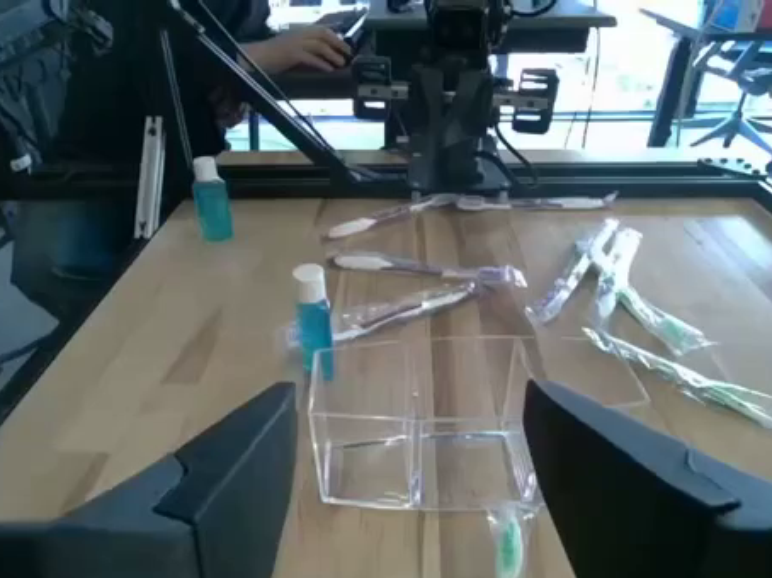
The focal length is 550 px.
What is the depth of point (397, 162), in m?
0.743
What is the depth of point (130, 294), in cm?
52.8
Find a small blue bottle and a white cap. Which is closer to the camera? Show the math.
Small blue bottle: at (208, 189), depth ≈ 58.3 cm
White cap: at (310, 274), depth ≈ 38.1 cm
Depths: 38.1 < 58.3
Answer: white cap
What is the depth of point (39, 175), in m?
0.728
